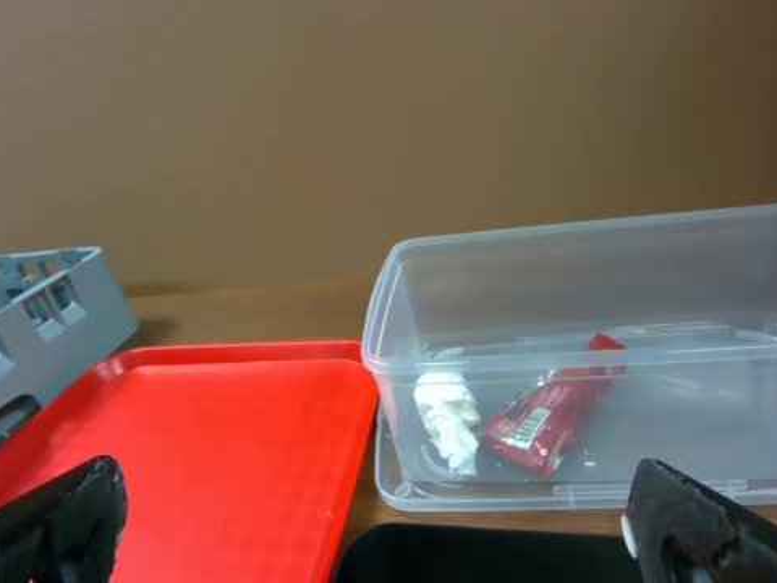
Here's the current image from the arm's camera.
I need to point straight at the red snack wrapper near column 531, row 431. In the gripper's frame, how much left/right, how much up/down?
The gripper should go 3.3 inches right and 4.7 inches down.

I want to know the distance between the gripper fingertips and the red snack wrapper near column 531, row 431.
8.4 inches, roughly.

